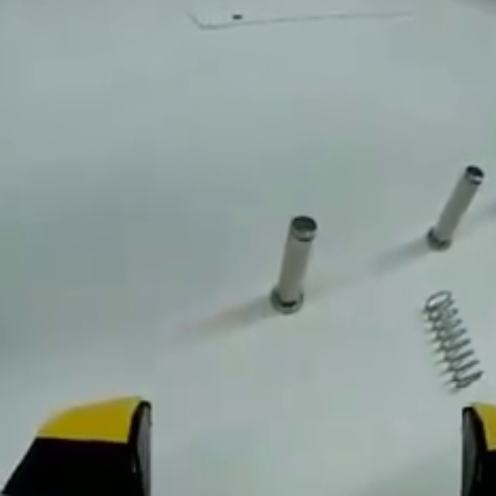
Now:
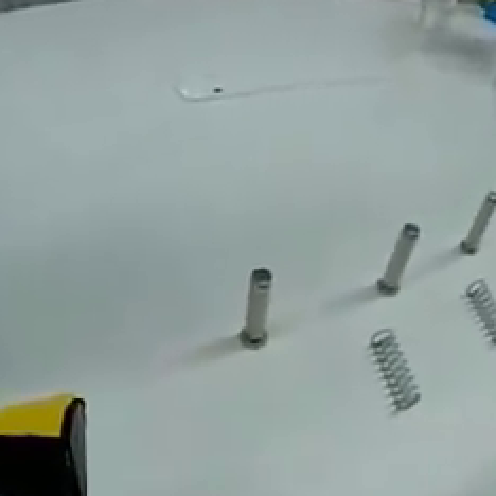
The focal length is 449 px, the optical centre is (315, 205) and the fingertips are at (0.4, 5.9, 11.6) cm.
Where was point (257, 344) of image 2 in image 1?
[291, 308]
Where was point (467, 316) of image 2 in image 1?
out of view
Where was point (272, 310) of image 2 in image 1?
[311, 267]
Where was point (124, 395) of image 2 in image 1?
[153, 371]
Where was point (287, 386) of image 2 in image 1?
[332, 357]
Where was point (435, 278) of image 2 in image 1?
[488, 232]
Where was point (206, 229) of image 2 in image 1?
[229, 170]
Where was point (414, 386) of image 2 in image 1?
[474, 360]
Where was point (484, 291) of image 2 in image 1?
out of view
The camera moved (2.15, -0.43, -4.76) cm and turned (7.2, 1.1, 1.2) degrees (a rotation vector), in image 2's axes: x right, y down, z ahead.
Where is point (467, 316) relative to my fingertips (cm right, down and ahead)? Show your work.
In image 1: out of view, so can't triangulate
Depth: about 31.1 cm
Right of the camera: about 11.2 cm
Down from the camera: about 8.2 cm
Offset = (right, down, depth) - fingertips = (11.2, 8.2, 31.1) - (0.4, 5.9, 11.6) = (10.8, 2.3, 19.5) cm
Between the fingers? no
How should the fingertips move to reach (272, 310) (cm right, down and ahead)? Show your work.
In image 1: (311, 267)
Lens distortion: small
Without the rotation = (311, 267) rotated by (-7.2, -1.1, -1.2) degrees = (304, 326)
Shift in x = 304 - 272 = 32 px
Pixels from centre = 304 - 315 = -11 px
Depth = (focal length * move right - pixels from centre * move ahead) / shift = (449 * 2.15 - (-11) * (-4.76)) / 32 = (965.35 - 52.36) / 32 = 912.99 / 32 = 28.5 cm
Right of the camera: about -2.8 cm
Down from the camera: about 6.8 cm
Offset = (right, down, depth) - fingertips = (-2.8, 6.8, 28.5) - (0.4, 5.9, 11.6) = (-3.2, 0.9, 16.9) cm
Between the fingers? no
